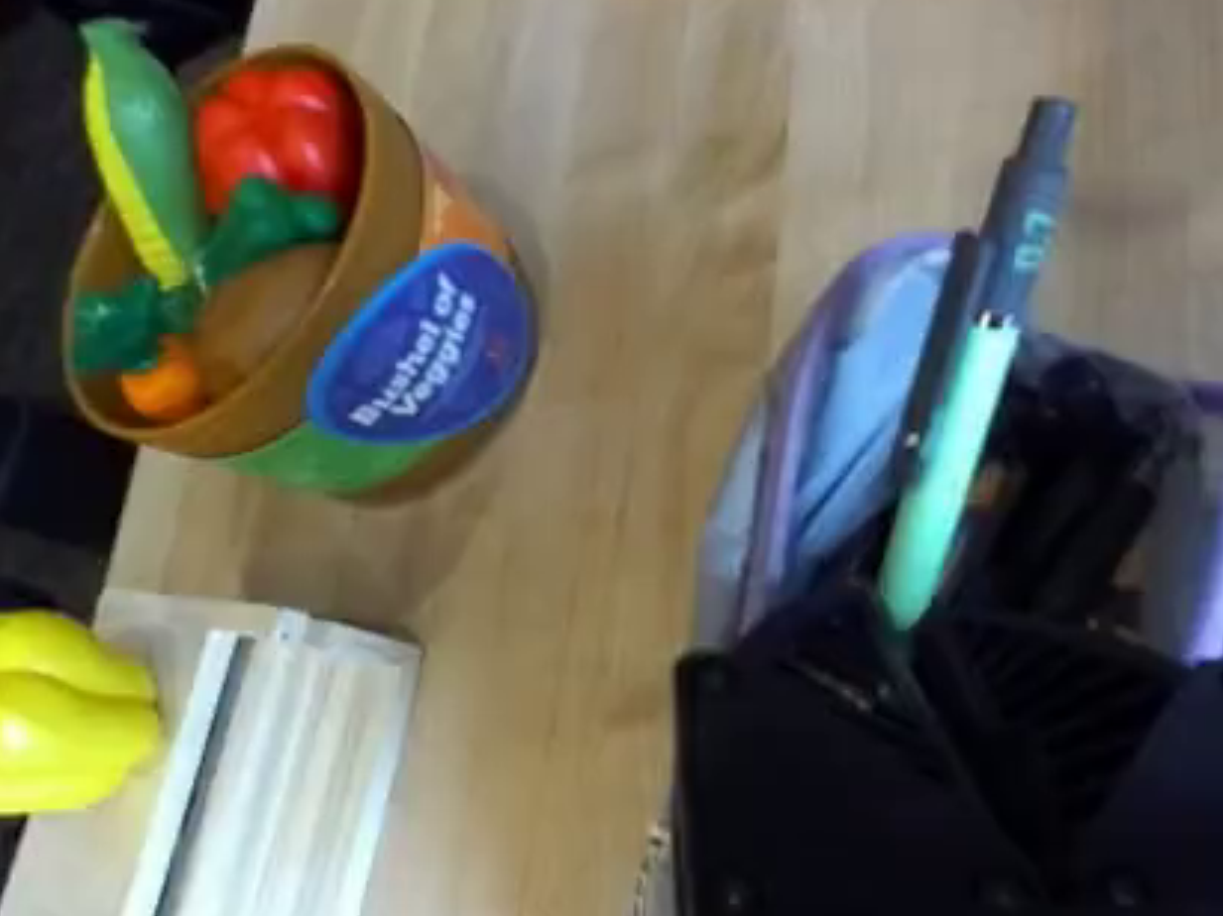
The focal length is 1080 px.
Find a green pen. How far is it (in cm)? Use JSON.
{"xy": [956, 423], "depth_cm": 17.5}
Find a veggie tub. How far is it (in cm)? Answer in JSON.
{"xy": [302, 304], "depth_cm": 31.6}
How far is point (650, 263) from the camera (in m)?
0.39
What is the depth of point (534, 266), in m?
0.41
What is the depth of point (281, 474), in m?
0.36
